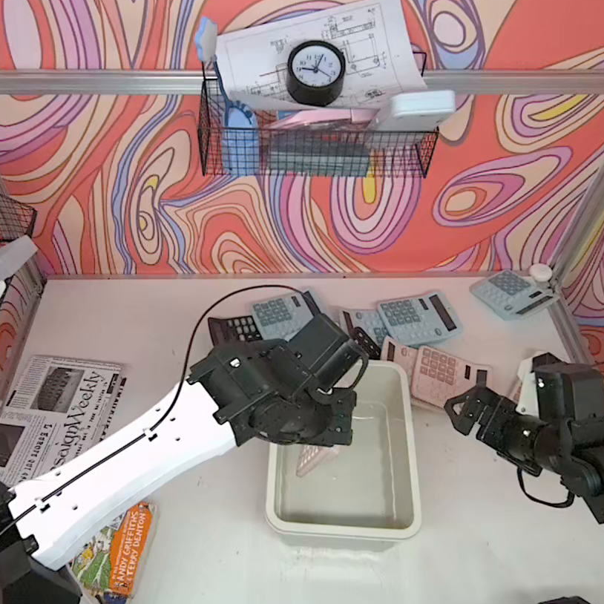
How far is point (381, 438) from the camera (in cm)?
95.7
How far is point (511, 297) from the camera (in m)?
1.164
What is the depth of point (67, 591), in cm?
44.1
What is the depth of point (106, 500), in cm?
42.4
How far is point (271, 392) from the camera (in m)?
0.468
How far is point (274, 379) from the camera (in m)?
0.489
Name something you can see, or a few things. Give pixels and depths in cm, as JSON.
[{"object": "black calculator face up", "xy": [231, 331], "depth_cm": 109.9}, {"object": "blue calculator", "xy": [421, 320], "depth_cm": 111.0}, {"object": "blue calculator far corner", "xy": [510, 294], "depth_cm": 116.7}]
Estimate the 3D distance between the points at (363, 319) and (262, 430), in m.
0.671
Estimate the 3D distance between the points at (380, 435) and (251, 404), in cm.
56.0
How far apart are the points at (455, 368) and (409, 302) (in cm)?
18.1
